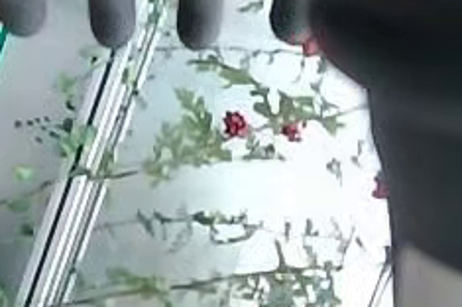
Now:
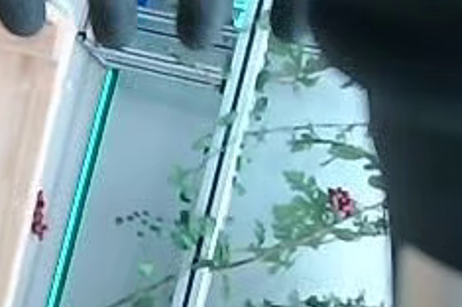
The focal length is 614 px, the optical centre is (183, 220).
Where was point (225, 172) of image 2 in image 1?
[112, 84]
